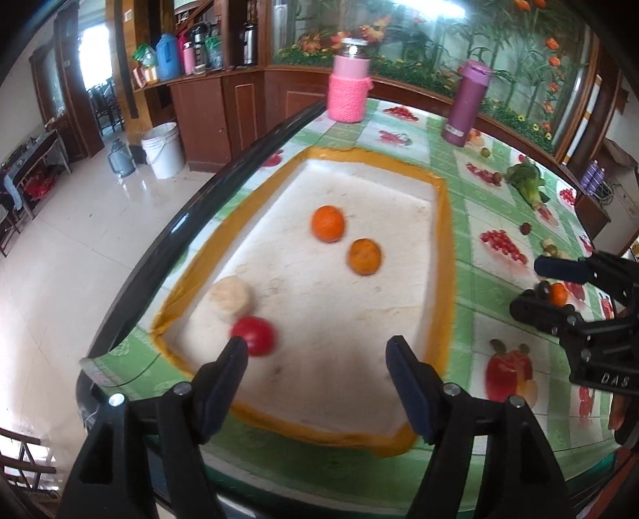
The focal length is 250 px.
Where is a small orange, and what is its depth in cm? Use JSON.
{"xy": [364, 254], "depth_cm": 20.1}
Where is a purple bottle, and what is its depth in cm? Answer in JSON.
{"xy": [464, 109], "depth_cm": 36.1}
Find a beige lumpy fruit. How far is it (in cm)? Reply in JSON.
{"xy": [231, 296], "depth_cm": 16.3}
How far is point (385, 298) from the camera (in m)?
0.205
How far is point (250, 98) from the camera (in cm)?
109.3
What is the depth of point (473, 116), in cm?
36.9
